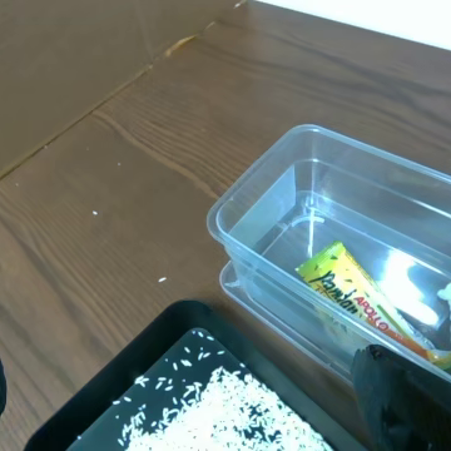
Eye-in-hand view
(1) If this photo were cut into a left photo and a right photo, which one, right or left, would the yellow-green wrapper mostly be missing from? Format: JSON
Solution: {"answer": "left"}
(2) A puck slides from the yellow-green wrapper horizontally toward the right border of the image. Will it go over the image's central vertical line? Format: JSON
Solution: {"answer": "no"}
